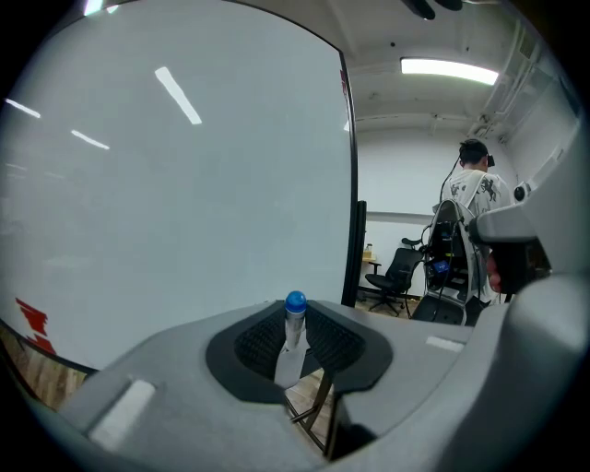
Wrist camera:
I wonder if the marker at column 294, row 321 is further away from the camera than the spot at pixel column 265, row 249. no
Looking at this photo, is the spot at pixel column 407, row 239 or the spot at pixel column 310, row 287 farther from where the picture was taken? the spot at pixel column 407, row 239
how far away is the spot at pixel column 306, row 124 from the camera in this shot about 20.9 centimeters
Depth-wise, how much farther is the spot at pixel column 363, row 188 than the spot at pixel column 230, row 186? about 215.3 centimeters
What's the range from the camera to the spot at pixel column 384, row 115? about 164.8 centimeters
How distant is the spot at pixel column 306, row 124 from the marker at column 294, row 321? about 28.5 centimeters
